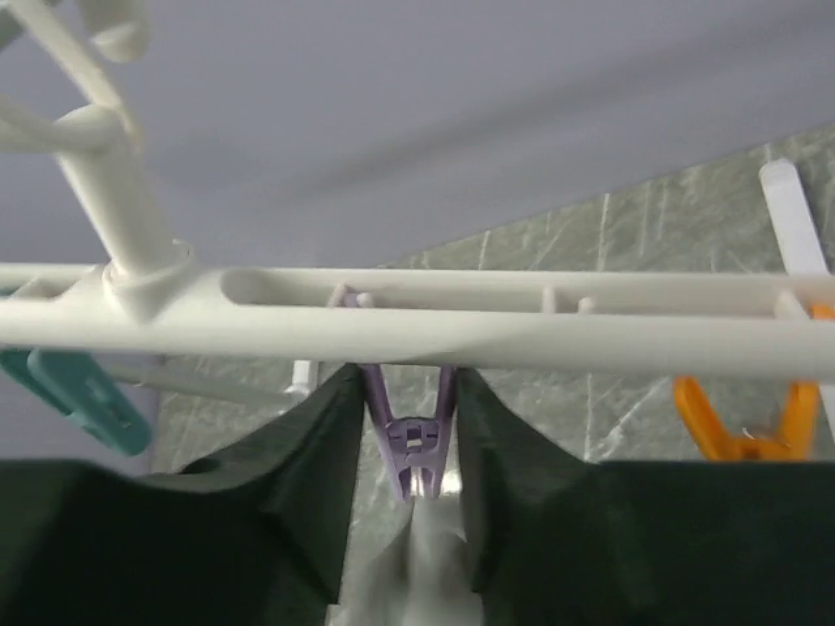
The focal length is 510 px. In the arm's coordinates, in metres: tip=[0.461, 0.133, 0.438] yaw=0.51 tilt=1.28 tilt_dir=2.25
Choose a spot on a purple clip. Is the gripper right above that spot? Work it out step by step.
Purple clip: pixel (415, 437)
Where the gripper would land: (408, 373)
Error right in the picture: about 0.005 m
Error up in the picture: about -0.019 m
Picture right, in the arm's axes = (cos(yaw), sin(yaw)) = (cos(0.51), sin(0.51)) = (0.873, 0.488)
Picture up, in the arm's axes = (-sin(yaw), cos(yaw)) = (-0.488, 0.873)
Move = error right * picture right + error up * picture up = 0.005 * (0.873, 0.488) + (-0.019) * (-0.488, 0.873) = (0.014, -0.014) m
Goal = tip + move = (0.461, 0.133) + (0.014, -0.014) = (0.475, 0.119) m
Distance to move = sqrt(0.014^2 + (-0.014)^2) = 0.01980 m
Lined up (within 0.02 m)? 0.01980 < 0.02, so yes
